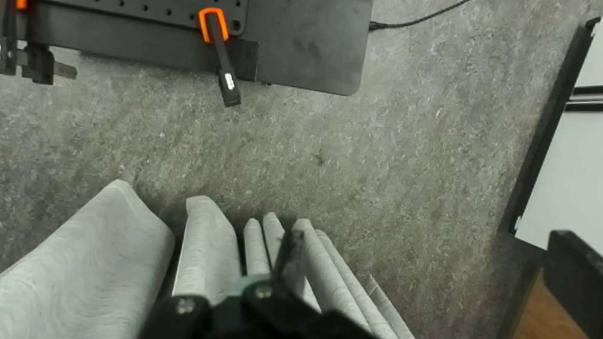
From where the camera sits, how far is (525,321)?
1.699 meters

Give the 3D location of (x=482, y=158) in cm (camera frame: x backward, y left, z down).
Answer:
(-170.4, -71.2, -4.4)

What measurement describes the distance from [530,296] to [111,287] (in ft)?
5.123

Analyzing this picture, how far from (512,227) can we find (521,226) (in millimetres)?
65

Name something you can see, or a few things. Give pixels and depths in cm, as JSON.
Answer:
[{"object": "black table", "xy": [311, 34], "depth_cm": 59.3}, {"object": "folds", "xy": [98, 273], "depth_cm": 85.1}]

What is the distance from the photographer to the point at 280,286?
118mm

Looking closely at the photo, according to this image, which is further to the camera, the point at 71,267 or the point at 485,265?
the point at 485,265

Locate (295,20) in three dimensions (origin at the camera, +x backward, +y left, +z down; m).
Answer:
(-0.588, 0.007, -0.193)

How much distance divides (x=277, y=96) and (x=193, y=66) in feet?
3.150

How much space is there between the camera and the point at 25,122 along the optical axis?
1419 millimetres

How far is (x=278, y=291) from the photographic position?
115mm

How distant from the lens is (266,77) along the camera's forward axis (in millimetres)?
589

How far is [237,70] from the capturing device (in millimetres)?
570

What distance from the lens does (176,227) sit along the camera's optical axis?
60.16 inches

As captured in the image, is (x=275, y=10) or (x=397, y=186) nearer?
(x=275, y=10)

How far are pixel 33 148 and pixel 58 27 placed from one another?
1041 mm

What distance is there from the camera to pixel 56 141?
4.722 ft

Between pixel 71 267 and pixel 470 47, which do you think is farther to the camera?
pixel 470 47
